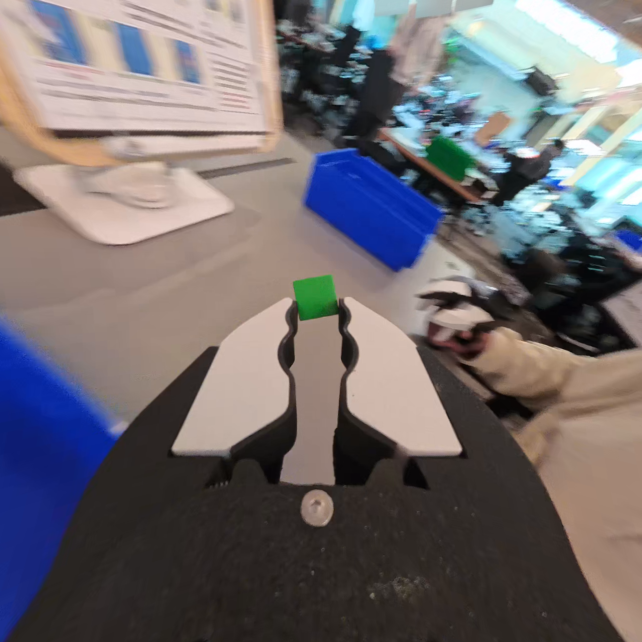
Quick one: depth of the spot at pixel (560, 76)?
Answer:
4286 mm.
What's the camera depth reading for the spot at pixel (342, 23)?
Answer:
4384 mm.
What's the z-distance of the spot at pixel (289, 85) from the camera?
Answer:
3821 mm.
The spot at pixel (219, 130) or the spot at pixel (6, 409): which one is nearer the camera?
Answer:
The spot at pixel (6, 409).
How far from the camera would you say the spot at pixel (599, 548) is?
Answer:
287 mm.
